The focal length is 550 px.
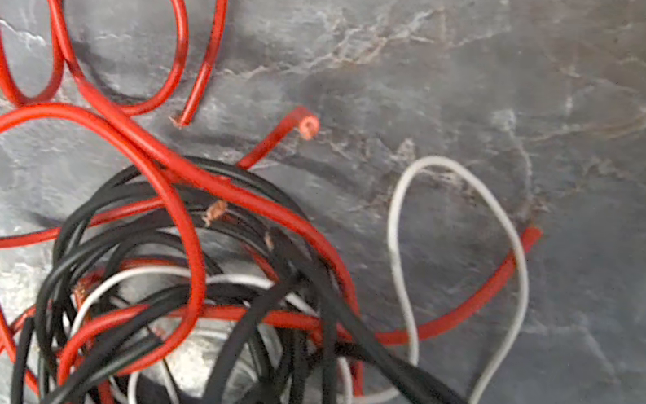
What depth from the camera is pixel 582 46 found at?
15.2 cm

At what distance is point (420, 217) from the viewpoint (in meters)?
0.155

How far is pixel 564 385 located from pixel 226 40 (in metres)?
0.121

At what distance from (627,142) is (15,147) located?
16.6 cm

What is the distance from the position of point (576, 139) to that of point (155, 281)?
0.115 metres

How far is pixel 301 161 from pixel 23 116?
0.242 feet

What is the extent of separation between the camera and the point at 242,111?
15.2cm

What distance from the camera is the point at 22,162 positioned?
153 millimetres

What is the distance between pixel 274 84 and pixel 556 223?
79 mm

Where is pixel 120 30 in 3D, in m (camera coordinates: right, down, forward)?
(-0.059, -0.048, 0.150)

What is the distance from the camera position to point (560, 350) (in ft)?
0.515

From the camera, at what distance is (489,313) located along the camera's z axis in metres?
0.156

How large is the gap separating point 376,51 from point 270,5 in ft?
0.103

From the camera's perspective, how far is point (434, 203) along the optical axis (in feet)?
0.506

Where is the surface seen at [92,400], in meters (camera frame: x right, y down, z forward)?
(-0.063, 0.051, 0.144)

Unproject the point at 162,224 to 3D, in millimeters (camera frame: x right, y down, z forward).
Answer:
(-43, 5, 140)

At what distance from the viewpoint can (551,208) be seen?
15.4 cm

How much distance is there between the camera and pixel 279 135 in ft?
0.495
